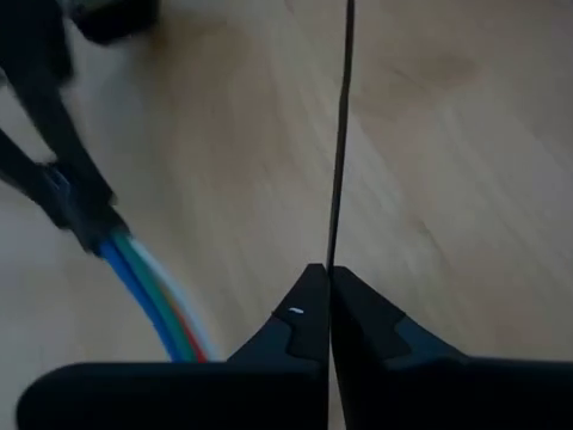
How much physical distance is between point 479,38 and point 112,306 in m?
0.20

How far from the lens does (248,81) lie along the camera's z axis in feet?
0.58

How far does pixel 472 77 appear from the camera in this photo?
5.32 inches

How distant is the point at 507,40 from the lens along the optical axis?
0.434 feet

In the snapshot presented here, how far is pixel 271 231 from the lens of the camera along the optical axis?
0.16 metres

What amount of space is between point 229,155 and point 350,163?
0.06m

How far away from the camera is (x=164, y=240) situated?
182mm

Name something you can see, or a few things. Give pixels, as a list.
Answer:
- thin black zip tie strip (337, 191)

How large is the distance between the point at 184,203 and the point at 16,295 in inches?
5.14

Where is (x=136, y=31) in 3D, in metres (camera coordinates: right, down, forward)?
(-0.083, -0.101, 0.213)

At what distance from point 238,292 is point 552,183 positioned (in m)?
0.12

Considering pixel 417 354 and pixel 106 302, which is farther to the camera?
pixel 106 302

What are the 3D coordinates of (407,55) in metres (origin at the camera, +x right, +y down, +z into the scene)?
(0.046, -0.060, 0.146)

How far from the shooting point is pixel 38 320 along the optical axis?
0.697ft

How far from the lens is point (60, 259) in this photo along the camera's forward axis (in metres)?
0.21

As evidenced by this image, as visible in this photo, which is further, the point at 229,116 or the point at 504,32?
the point at 229,116

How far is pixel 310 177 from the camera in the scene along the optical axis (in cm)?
15.5

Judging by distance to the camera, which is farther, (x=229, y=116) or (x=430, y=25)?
(x=229, y=116)
